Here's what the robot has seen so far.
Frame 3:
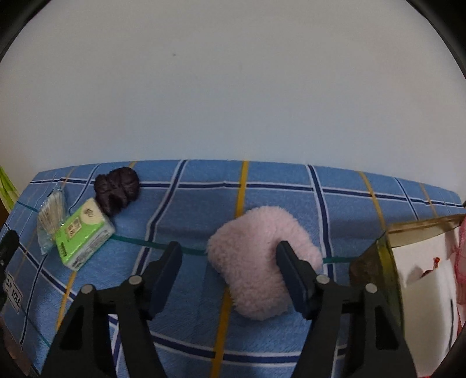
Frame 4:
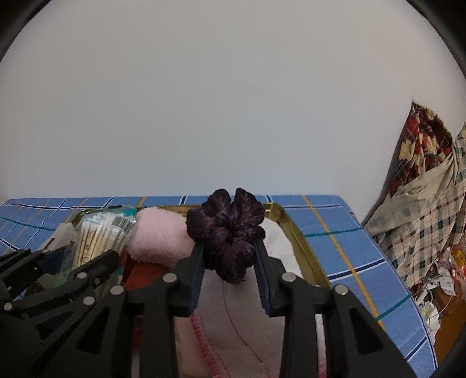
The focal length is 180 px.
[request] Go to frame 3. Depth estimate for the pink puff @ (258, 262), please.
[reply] ~10.2 centimetres
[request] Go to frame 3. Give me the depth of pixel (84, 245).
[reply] ~11.5 centimetres
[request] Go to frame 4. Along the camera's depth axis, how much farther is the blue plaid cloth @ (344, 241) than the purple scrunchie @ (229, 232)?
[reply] ~11.2 centimetres
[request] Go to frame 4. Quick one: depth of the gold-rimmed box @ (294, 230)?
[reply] ~19.2 centimetres
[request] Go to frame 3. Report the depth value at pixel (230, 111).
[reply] ~16.5 centimetres
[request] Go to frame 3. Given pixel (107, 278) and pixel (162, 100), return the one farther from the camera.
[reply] pixel (162, 100)
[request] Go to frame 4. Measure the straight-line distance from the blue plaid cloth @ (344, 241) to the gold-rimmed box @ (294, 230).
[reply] ~12.6 centimetres
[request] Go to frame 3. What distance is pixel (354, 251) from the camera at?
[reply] ~12.1 centimetres
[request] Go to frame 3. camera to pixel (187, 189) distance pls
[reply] ~18.1 centimetres
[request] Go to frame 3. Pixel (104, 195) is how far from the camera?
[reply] ~14.5 centimetres
